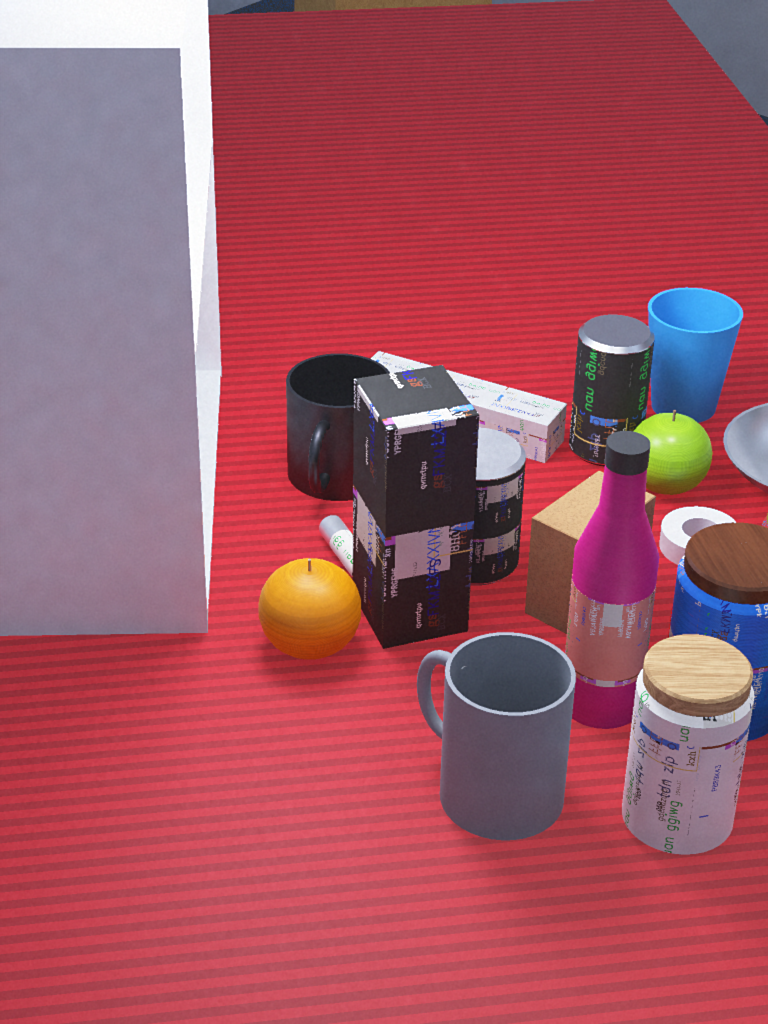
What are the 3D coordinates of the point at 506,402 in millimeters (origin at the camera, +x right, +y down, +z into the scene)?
(110, -98, 1691)

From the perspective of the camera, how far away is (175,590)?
1452 millimetres

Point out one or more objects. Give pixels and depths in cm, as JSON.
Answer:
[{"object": "cup", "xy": [691, 354], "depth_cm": 169.2}, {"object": "box", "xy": [413, 503], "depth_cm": 139.4}]

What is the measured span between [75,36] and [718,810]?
0.662 m

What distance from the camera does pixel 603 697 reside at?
1.374 m

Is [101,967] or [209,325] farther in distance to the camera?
[209,325]

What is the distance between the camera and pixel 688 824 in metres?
1.261

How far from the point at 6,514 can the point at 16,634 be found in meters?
0.114

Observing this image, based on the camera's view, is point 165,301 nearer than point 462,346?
Yes

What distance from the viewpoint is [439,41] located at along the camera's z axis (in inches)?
99.90

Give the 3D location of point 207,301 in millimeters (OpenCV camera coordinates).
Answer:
(-164, -196, 1754)

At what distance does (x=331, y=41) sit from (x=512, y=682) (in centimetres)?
143.1

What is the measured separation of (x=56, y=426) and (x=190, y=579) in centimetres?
16.6

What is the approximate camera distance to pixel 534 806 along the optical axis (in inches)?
50.46

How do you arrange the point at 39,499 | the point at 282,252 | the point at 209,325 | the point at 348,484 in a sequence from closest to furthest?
the point at 39,499
the point at 348,484
the point at 209,325
the point at 282,252

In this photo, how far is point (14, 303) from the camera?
1.306 metres

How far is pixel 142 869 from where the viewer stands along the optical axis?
126.6 cm

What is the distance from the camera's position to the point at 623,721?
1.391 meters
